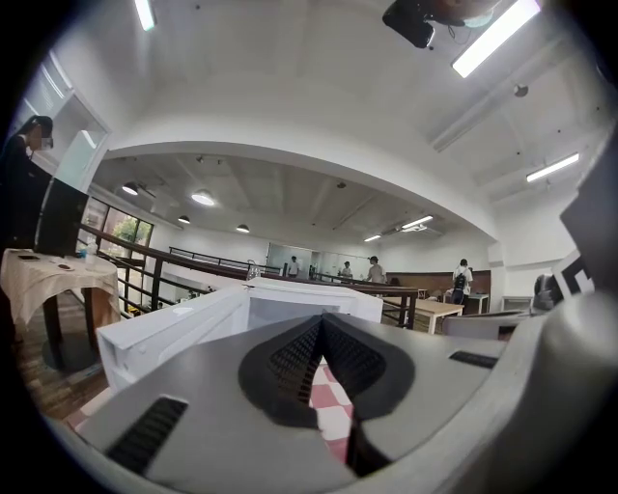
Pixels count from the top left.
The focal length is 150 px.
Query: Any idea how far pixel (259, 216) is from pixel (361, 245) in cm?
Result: 384
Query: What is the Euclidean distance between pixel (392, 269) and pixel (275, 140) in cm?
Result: 555
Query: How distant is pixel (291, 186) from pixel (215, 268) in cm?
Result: 305
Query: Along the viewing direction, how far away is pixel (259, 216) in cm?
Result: 477
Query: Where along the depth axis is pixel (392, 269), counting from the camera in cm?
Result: 521
